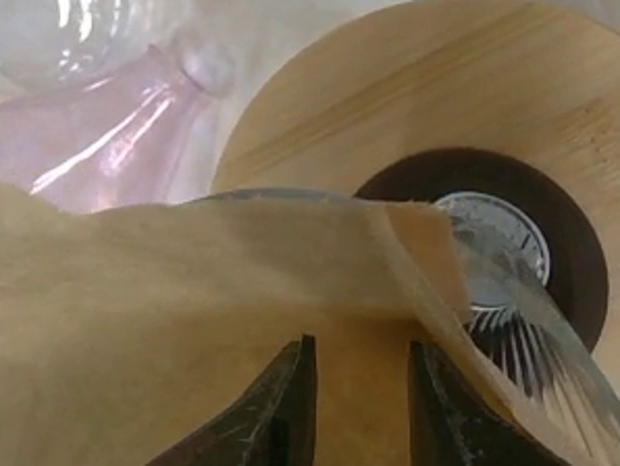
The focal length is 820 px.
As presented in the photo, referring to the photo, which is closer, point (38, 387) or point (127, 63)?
point (38, 387)

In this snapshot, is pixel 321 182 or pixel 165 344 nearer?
pixel 165 344

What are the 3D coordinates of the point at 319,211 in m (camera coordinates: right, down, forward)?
(0.001, -0.003, 0.109)

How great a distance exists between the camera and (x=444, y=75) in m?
0.161

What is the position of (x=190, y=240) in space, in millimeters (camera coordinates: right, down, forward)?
(-16, 1, 115)

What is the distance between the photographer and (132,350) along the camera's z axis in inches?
5.18

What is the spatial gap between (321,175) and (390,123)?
0.019m

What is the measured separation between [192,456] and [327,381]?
0.052 m

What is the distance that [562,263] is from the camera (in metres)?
0.165

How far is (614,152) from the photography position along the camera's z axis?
154 millimetres

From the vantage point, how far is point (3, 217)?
116 millimetres

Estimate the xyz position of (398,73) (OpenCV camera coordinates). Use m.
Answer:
(0.018, -0.032, 0.165)

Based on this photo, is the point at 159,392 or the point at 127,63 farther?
the point at 127,63

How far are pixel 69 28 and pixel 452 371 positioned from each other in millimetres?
275

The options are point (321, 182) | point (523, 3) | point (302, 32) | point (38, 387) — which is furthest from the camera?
point (302, 32)

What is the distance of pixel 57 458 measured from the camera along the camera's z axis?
5.28 inches

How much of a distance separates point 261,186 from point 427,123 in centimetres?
4.0

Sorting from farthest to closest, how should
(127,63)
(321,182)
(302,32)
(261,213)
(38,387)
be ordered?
(127,63), (302,32), (321,182), (38,387), (261,213)

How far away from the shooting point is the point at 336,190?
17.6 centimetres

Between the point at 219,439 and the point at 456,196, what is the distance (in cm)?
8.7

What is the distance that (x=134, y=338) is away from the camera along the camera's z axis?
13.1cm

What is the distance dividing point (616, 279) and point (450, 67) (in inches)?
2.15

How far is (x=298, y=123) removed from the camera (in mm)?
175
